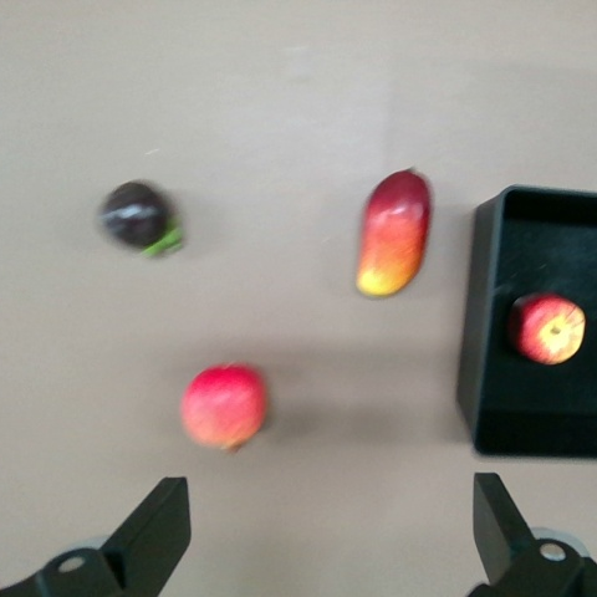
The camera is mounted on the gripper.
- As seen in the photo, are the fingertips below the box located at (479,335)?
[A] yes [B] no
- A
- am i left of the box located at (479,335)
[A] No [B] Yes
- B
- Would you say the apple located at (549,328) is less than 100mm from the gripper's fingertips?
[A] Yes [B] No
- B
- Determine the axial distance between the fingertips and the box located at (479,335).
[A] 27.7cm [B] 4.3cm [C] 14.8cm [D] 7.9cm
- A
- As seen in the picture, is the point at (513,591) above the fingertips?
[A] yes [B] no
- B
